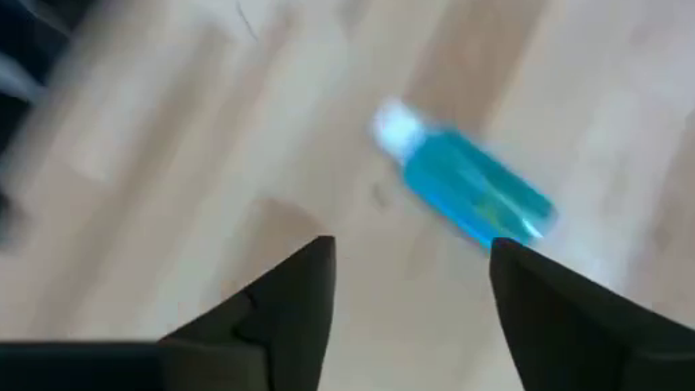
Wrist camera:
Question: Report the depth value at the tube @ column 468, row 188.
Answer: 19.9 centimetres

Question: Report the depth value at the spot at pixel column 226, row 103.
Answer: 24.3 centimetres

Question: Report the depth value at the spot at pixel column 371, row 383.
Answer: 21.4 centimetres

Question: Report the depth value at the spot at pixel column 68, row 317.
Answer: 24.5 centimetres

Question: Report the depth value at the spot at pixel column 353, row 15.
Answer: 23.6 centimetres

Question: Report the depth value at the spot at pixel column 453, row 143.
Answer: 20.7 centimetres

